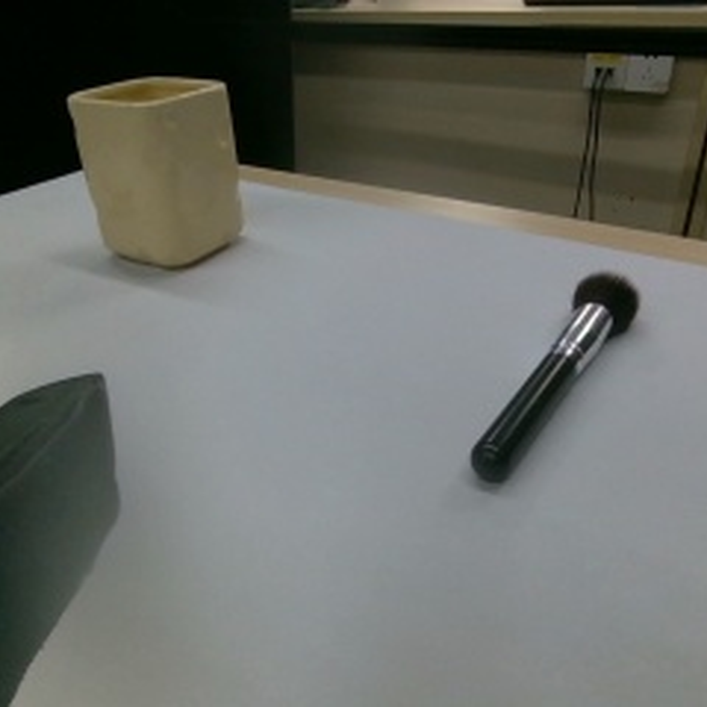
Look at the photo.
Compute the depth of the cup in camera coordinates. (Unit: cm) Round it. Write numbers in words.
Answer:
thirty-eight centimetres
Grasp planning: width of the cup, in cm? Round it. Write numbers in words.
Answer:
ten centimetres
